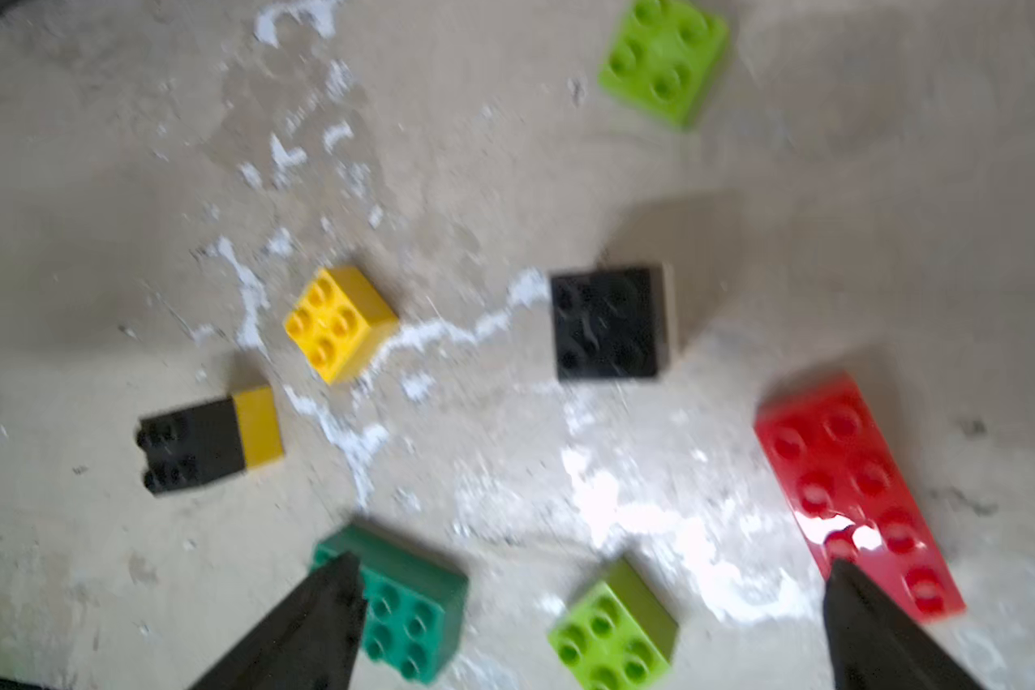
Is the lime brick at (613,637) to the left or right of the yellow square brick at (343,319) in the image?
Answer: Right
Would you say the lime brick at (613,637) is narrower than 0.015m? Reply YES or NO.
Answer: NO
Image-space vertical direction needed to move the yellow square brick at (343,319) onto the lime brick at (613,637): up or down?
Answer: Down
